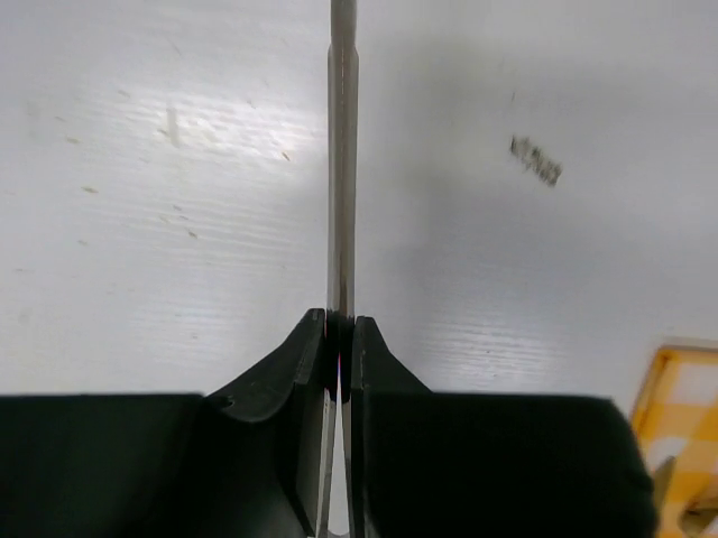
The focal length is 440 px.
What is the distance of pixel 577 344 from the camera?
0.800 ft

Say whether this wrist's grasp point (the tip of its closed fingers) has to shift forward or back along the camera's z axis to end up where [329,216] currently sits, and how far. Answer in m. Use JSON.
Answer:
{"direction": "forward", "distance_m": 0.069}

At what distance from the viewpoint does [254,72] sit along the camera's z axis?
0.20 meters

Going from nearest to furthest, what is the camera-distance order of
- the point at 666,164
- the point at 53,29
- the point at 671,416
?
the point at 53,29 < the point at 666,164 < the point at 671,416

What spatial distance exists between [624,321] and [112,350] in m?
0.28

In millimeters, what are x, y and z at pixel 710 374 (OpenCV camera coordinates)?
(191, 55, 237)

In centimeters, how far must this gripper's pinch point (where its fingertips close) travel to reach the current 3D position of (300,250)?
8.3

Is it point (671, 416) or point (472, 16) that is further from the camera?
point (671, 416)

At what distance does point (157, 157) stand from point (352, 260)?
0.11m

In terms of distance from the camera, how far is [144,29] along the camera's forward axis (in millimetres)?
191

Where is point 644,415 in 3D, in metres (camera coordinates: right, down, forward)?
(0.166, 0.083, 0.254)

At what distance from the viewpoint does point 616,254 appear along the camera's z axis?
22.8 cm

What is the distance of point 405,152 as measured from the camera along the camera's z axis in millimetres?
210

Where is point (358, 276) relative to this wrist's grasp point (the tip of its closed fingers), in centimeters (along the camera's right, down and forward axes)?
(0.6, -1.5, 8.0)

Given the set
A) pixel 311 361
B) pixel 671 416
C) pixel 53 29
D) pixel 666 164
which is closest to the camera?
pixel 311 361

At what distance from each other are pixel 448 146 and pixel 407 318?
91 millimetres

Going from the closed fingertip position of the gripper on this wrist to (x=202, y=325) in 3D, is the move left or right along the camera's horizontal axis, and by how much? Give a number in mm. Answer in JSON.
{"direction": "left", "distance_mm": 78}

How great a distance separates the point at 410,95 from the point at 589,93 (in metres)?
0.08

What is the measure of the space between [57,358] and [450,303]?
0.22 metres

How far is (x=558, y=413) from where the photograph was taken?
0.110 feet

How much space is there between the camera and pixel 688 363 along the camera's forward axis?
23.5cm

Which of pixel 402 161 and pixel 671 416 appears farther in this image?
pixel 671 416

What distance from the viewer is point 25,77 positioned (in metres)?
0.20

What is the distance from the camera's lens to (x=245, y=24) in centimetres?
19.1

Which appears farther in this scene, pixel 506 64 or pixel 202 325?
pixel 202 325

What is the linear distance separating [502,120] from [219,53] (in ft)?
0.43

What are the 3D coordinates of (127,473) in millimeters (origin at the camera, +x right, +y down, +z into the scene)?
(-16, 14, 31)
